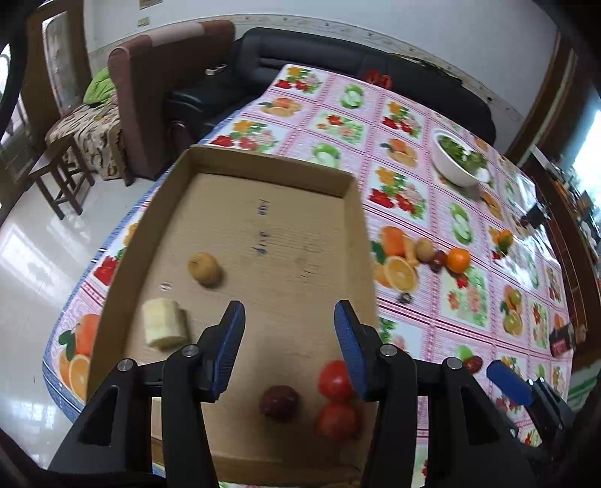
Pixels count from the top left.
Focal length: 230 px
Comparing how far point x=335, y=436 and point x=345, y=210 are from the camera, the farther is point x=345, y=210.
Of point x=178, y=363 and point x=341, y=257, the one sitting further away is point x=341, y=257.
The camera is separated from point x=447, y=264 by 242 millimetres.
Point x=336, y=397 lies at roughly 138 millimetres from the camera.
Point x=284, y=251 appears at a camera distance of 224 millimetres.
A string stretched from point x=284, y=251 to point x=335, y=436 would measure 170 millimetres.
